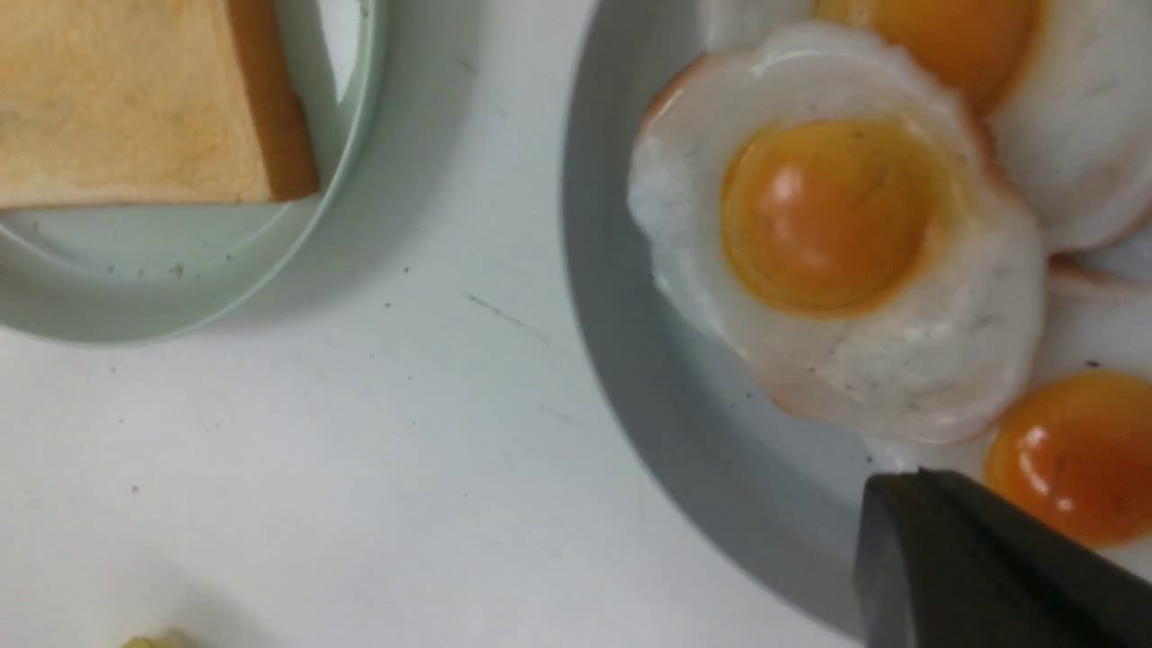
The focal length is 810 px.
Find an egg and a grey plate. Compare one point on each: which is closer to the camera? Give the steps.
Egg: at (838, 223), depth ≈ 15.3 cm
Grey plate: at (761, 471), depth ≈ 18.7 cm
Depths: 15.3 < 18.7
Answer: egg
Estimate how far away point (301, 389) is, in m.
0.220
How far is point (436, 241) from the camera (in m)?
0.198
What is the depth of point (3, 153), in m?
0.195
